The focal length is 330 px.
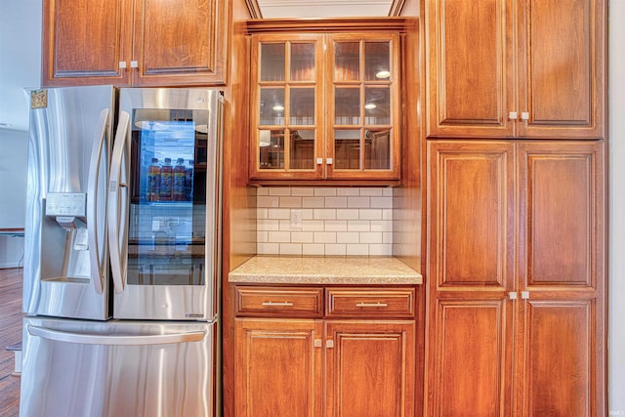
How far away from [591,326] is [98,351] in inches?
90.3

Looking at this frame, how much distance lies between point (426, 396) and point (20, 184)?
904cm

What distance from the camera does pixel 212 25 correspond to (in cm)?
160

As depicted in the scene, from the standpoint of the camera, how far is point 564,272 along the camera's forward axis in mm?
1565

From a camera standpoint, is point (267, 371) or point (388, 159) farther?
point (388, 159)

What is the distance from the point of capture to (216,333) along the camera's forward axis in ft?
5.04

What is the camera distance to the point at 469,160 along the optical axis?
1576 mm

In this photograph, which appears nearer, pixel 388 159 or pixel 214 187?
pixel 214 187

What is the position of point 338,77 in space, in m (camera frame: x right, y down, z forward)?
(0.15, -0.77, 1.92)

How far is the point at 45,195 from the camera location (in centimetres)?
152

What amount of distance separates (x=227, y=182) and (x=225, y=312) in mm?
628

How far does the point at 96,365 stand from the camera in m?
1.48

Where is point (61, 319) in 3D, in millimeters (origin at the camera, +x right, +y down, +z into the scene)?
(-1174, 520, 1527)

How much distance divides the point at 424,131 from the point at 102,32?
1680 mm

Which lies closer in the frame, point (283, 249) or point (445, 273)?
point (445, 273)

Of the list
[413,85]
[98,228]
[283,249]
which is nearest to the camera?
[98,228]

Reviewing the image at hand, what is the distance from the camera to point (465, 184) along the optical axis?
61.9 inches

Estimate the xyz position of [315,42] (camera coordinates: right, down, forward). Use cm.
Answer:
(2, -98, 193)

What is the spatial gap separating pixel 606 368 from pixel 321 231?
1.61m

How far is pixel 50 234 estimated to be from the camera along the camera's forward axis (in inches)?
60.4

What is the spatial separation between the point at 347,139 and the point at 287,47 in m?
0.65

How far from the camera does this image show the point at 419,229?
1.62 meters

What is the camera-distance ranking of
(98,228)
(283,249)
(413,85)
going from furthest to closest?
(283,249), (413,85), (98,228)
